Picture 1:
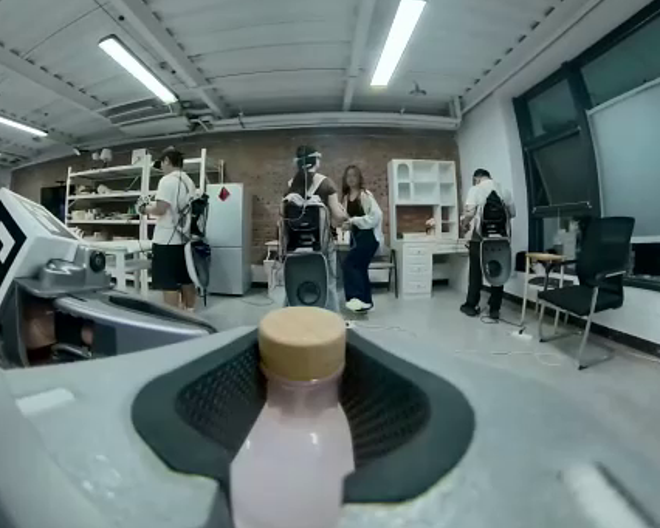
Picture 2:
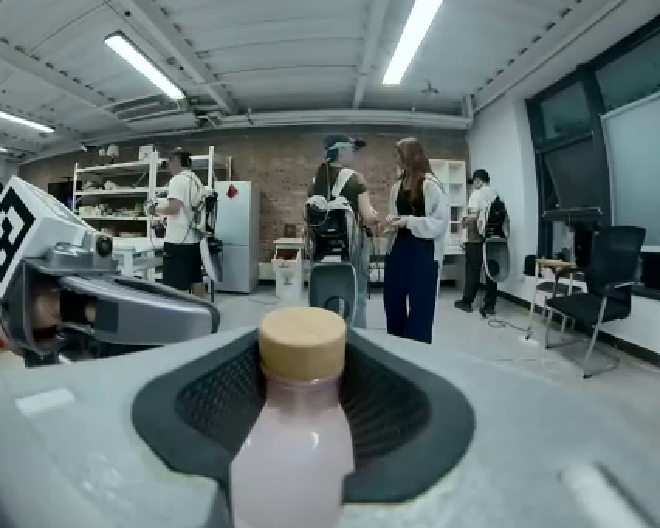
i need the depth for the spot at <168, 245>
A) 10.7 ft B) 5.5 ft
B
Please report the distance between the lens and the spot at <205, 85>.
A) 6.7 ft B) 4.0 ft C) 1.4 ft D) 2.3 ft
A
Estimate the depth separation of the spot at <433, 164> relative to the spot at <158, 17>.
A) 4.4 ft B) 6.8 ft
B
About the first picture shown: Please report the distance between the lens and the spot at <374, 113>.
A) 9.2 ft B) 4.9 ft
A
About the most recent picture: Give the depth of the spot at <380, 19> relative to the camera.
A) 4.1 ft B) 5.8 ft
A
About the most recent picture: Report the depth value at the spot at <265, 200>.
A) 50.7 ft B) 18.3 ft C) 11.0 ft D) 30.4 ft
C
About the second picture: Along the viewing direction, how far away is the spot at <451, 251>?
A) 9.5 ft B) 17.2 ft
A
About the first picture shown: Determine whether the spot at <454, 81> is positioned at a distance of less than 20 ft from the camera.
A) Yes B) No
A
